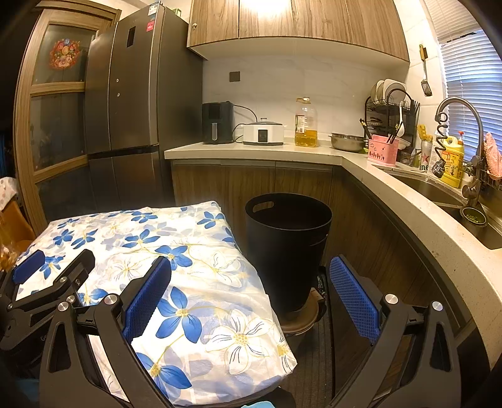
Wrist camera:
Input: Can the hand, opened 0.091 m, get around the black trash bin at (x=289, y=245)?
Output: No
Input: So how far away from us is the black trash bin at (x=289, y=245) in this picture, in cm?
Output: Roughly 39.6 cm
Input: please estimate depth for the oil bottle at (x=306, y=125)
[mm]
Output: Roughly 1155 mm
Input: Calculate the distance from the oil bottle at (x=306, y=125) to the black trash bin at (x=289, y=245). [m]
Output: Roughly 1.012 m
